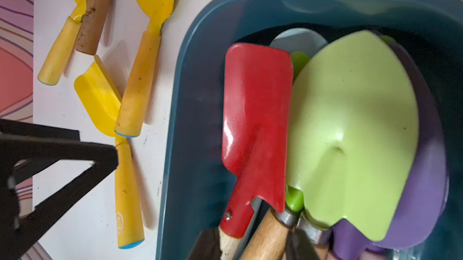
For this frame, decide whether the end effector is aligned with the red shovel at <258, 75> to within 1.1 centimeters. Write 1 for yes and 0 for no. 0
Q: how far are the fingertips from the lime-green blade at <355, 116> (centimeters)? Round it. 7 centimeters
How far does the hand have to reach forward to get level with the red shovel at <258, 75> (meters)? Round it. 0.08 meters
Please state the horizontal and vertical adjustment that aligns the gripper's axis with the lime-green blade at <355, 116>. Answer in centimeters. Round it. right by 5 centimeters, up by 2 centimeters
